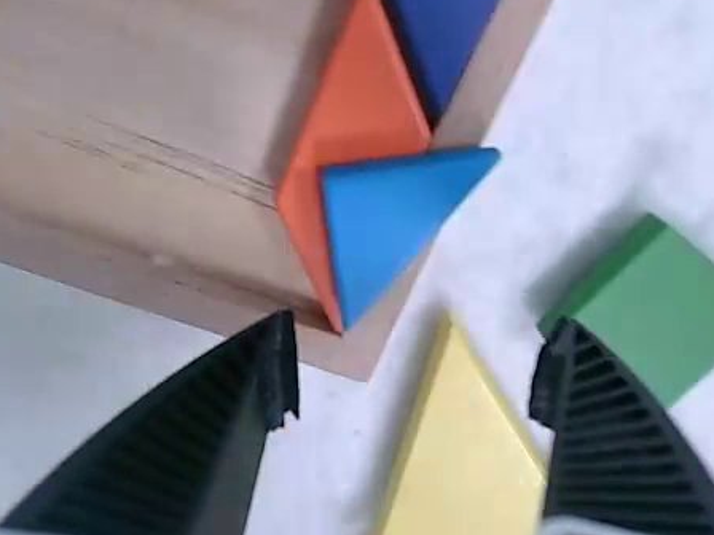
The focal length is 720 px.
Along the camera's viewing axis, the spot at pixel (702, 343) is 0.161 metres out.
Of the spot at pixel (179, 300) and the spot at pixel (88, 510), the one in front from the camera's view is the spot at pixel (88, 510).
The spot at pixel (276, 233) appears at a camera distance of 0.159 metres.
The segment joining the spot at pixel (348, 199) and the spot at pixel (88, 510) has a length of 0.077 metres.
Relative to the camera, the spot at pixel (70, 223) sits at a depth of 0.159 metres.
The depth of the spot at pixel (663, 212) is 0.158 metres.
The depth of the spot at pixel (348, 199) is 0.143 metres.
